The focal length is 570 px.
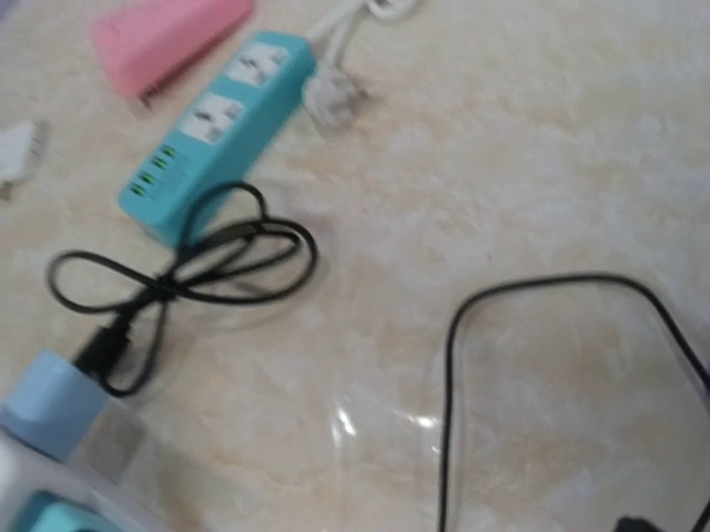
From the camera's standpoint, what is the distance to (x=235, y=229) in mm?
297

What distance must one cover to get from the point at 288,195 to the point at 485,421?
174mm

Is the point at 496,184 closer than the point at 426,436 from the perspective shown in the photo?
No

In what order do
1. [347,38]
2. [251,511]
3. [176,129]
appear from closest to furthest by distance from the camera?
[251,511], [176,129], [347,38]

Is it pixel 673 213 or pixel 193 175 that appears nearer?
pixel 673 213

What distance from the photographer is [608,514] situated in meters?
0.213

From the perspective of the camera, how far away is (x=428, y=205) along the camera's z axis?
0.307 metres

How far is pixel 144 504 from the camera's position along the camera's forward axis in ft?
0.888

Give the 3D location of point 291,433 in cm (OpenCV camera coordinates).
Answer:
(-2.8, 8.1, 26.8)

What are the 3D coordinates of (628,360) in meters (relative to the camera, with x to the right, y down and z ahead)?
(0.127, 0.043, 0.240)

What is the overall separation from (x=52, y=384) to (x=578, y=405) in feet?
0.785

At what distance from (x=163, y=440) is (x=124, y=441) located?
0.084 feet

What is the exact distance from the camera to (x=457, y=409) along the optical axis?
0.829ft

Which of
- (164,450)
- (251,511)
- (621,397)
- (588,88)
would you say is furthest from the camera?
(588,88)

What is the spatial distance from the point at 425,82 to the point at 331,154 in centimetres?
7.8

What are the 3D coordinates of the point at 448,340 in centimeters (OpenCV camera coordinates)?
(4.7, 3.5, 26.6)

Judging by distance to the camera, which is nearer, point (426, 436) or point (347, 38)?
point (426, 436)

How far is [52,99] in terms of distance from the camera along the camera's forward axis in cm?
47.0

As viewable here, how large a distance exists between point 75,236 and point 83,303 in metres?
0.059

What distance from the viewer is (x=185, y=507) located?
0.264 metres

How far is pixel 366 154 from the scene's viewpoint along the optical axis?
0.336 metres

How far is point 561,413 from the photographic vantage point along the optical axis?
239 millimetres
